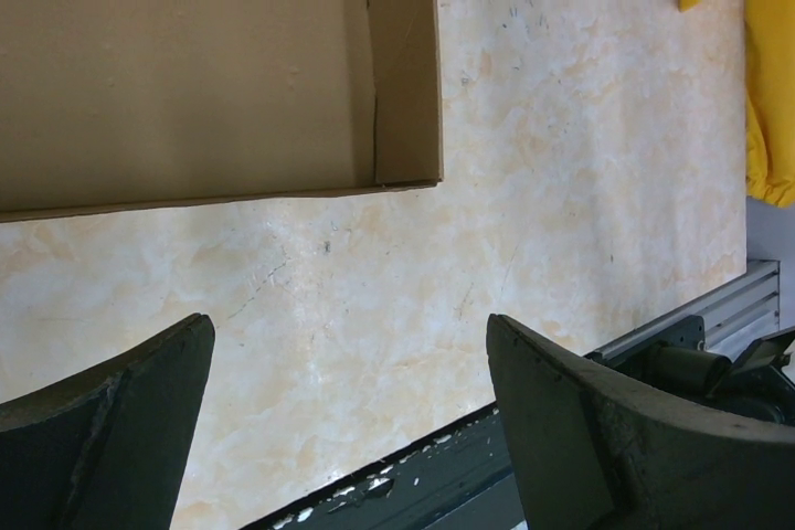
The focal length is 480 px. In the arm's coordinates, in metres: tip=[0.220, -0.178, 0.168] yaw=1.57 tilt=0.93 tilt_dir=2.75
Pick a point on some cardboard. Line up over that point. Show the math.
Cardboard: pixel (75, 107)
Spot straight below the gripper: (227, 288)
Gap right in the picture ≈ -0.079 m
Gap up in the picture ≈ 0.096 m
Picture right, in the arm's axes = (cos(yaw), sin(yaw)) = (cos(1.57), sin(1.57)) = (0.001, 1.000)
Picture up, in the arm's axes = (-sin(yaw), cos(yaw)) = (-1.000, 0.001)
Move = gap right * picture right + gap up * picture up = -0.079 * (0.001, 1.000) + 0.096 * (-1.000, 0.001) = (-0.096, -0.079) m
New position = tip + move = (0.220, -0.178) + (-0.096, -0.079) = (0.124, -0.257) m
Length of the move = sqrt((-0.096)^2 + (-0.079)^2) = 0.124 m
Lined up already (within 0.02 m)? 0.124 >= 0.02, so no
